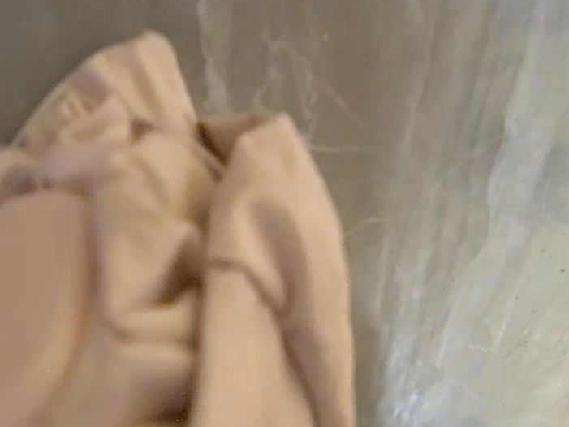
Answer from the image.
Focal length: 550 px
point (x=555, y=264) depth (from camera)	21 cm
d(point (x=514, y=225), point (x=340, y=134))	9 cm
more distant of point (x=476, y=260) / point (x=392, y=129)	point (x=476, y=260)
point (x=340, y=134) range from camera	11 cm
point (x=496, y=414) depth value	23 cm
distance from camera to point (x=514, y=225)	17 cm
